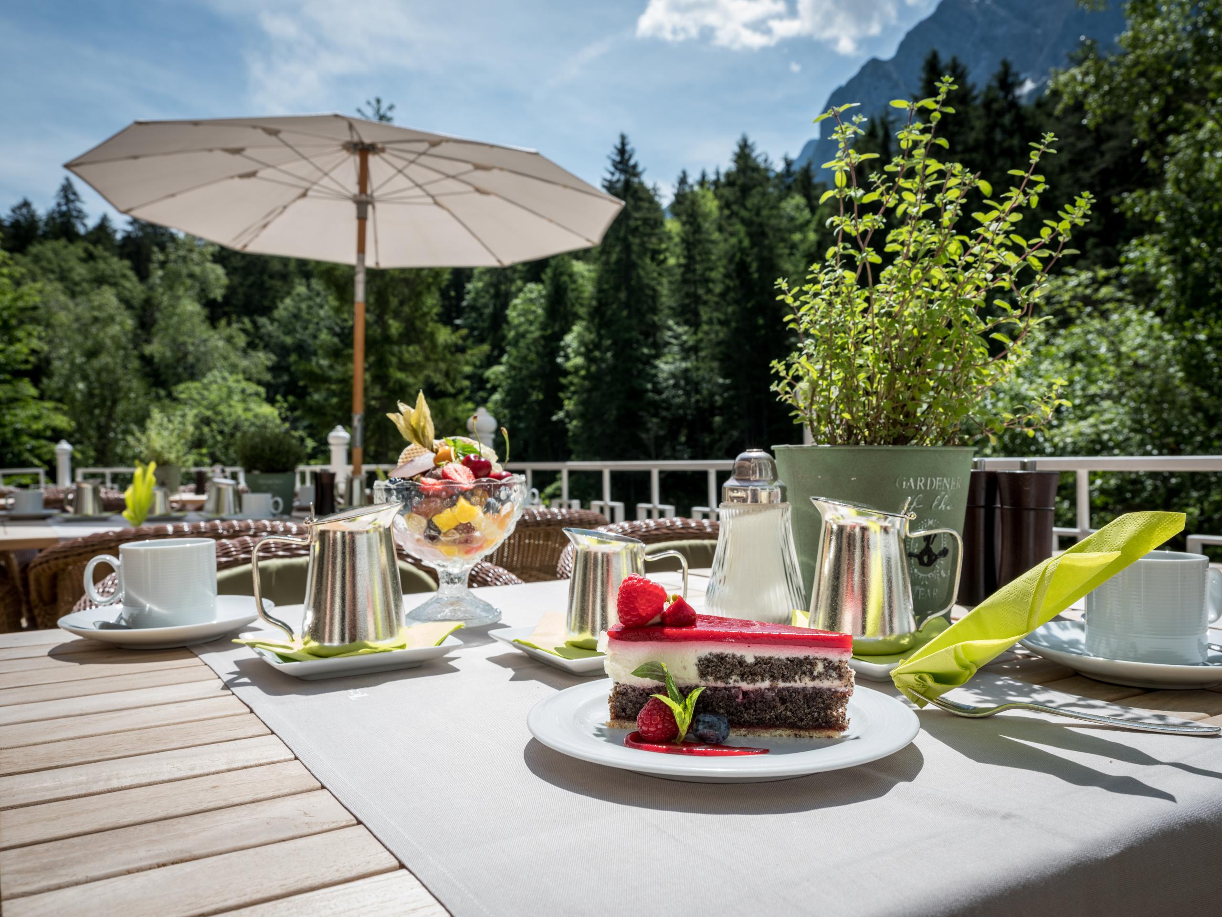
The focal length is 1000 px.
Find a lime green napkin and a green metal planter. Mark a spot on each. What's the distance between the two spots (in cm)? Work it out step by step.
Lime green napkin: pixel (1030, 603), depth: about 61.9 cm
Green metal planter: pixel (885, 493), depth: about 80.7 cm
Gap in the image plane: about 7.3 cm
Depth gap = 80.7 - 61.9 = 18.8 cm
Straight-line distance = sqrt(gap in the image plane^2 + depth gap^2) = sqrt(7.3^2 + 18.8^2) = 20.2 cm
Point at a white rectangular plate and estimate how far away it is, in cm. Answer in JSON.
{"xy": [359, 660], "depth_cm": 72.8}
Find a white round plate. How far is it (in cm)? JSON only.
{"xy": [780, 763], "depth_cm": 50.3}
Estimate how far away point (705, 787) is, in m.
0.512
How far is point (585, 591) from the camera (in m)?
0.776
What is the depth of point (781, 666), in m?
0.571
